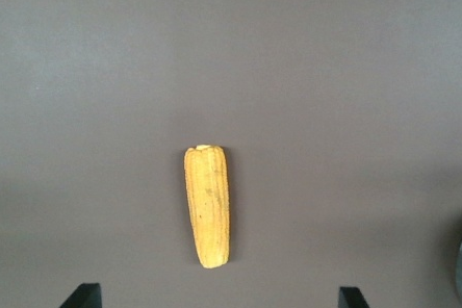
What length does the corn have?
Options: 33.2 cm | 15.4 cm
15.4 cm

